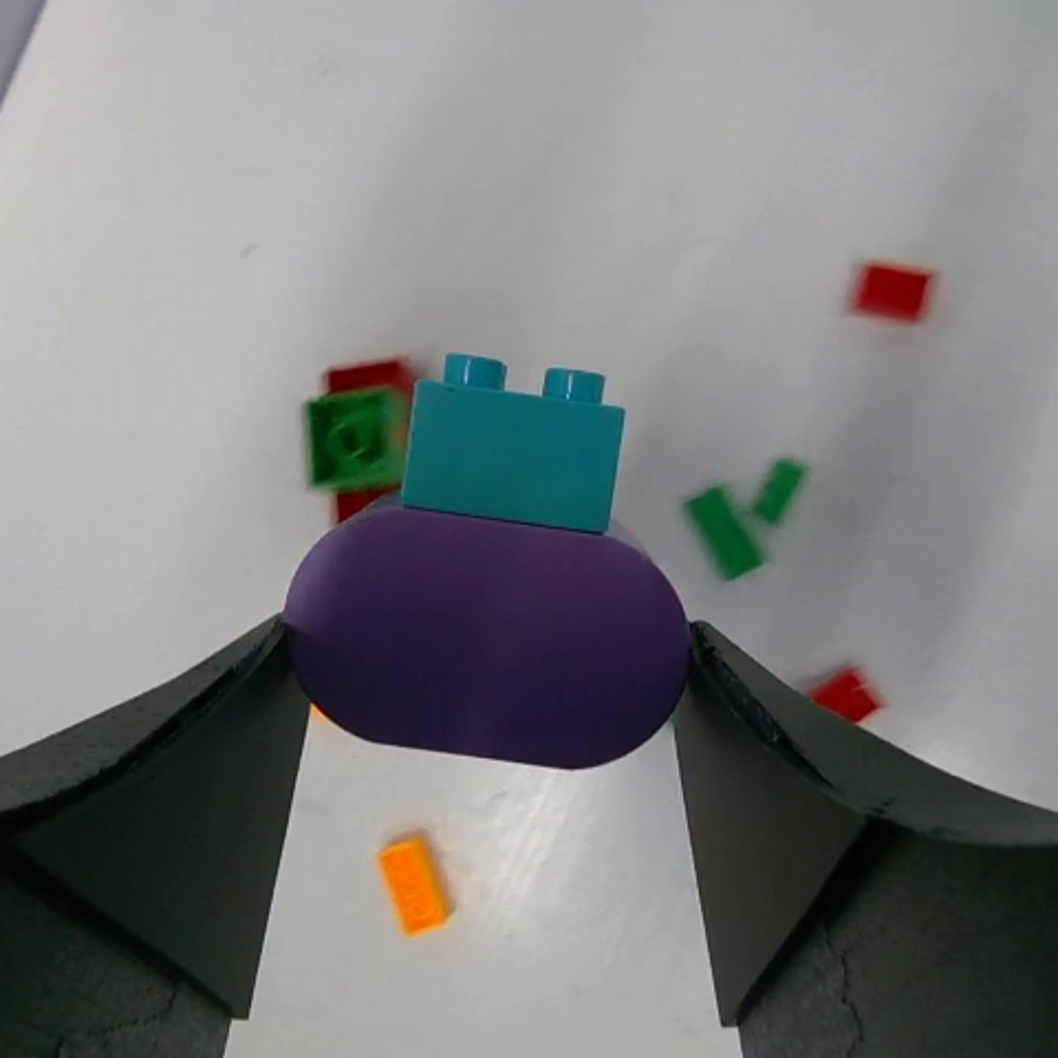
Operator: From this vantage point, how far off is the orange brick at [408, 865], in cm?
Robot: 32.1 cm
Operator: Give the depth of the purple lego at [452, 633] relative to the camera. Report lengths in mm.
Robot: 132 mm
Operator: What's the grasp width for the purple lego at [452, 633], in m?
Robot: 0.037 m
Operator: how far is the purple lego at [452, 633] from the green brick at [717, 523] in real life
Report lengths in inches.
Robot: 7.8 in
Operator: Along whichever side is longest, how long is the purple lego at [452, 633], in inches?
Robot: 2.4 in
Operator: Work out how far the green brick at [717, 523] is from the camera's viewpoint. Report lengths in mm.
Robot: 312 mm
